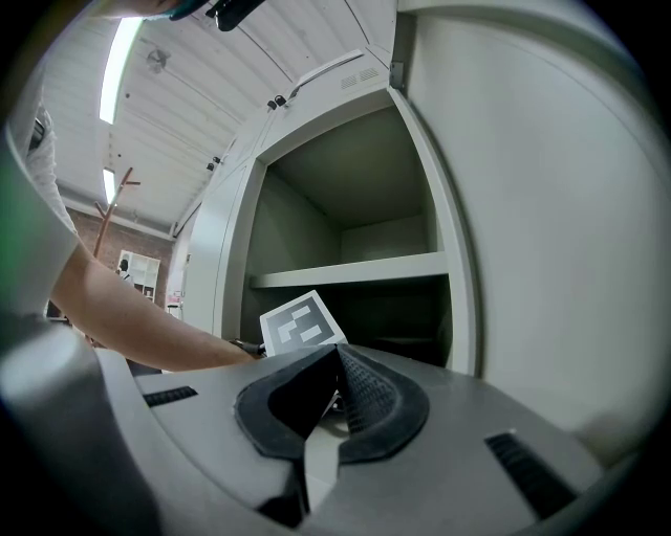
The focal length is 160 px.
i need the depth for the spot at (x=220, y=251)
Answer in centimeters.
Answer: 21.5 cm from the camera.
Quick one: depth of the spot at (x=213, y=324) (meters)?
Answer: I'd estimate 0.187 m.
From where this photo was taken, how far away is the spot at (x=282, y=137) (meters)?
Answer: 0.207 m or so.
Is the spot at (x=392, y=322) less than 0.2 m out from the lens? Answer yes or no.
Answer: no
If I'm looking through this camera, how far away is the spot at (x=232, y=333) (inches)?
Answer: 7.2 in or so.
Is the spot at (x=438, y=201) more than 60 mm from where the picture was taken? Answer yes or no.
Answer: yes
